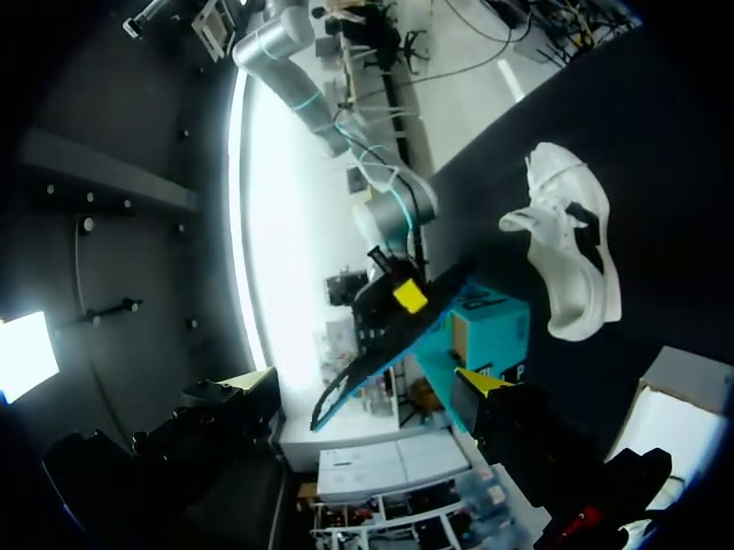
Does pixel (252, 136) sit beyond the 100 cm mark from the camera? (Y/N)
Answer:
Y.
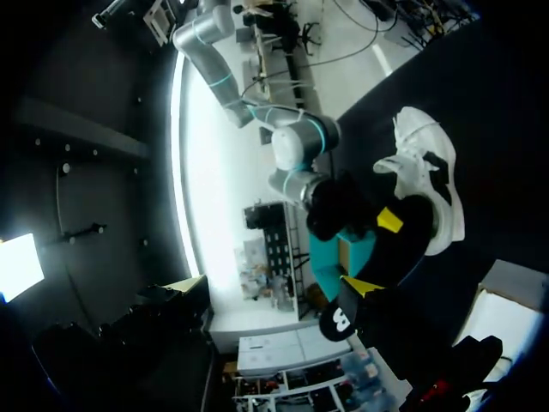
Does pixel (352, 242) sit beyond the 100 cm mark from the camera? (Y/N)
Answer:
N.
